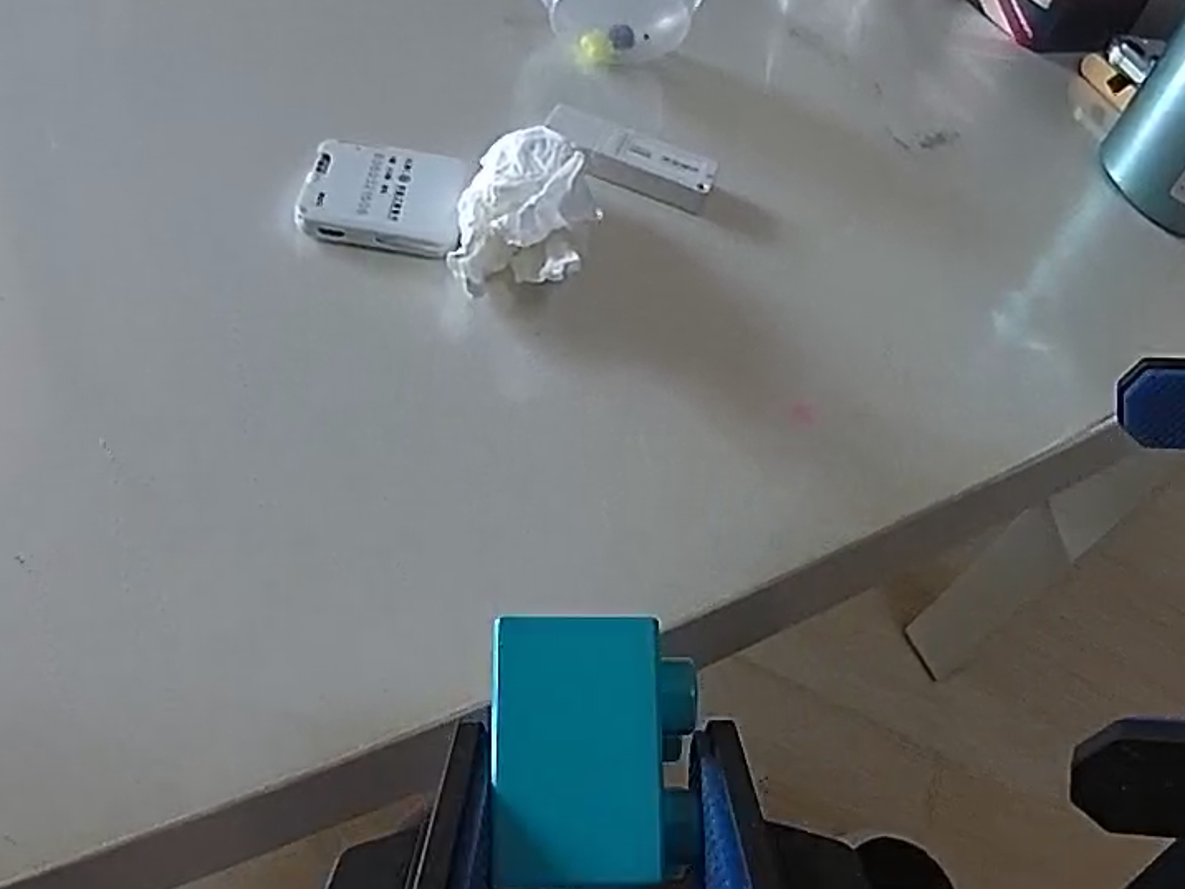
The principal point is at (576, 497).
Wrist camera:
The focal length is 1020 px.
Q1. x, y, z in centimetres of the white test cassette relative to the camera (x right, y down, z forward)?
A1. (1.5, -11.2, 31.1)

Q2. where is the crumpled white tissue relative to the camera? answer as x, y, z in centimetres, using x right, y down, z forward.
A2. (-1.8, -8.2, 26.3)

